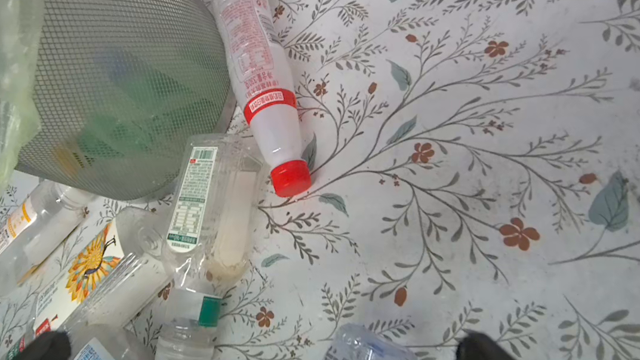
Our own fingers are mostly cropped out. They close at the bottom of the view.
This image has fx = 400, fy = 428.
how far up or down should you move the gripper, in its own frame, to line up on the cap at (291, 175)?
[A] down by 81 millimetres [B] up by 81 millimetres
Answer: [A]
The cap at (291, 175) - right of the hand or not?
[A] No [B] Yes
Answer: [B]
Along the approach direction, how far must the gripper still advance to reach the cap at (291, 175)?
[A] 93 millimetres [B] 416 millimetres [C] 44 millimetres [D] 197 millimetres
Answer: [D]
